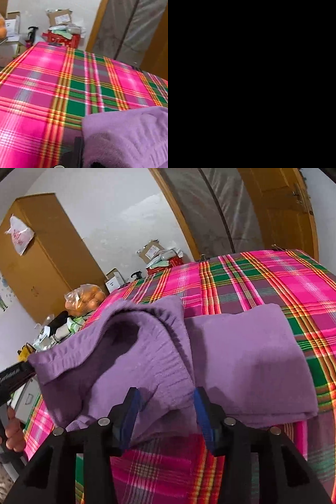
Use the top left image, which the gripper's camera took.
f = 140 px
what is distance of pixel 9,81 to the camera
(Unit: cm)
29 centimetres.
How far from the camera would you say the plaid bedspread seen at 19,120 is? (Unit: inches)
8 inches.
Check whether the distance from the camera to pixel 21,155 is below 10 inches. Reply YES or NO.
YES.
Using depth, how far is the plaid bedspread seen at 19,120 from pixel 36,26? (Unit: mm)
1413 millimetres.
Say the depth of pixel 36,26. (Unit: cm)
139 centimetres.
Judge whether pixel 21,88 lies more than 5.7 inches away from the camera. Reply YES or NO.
YES.
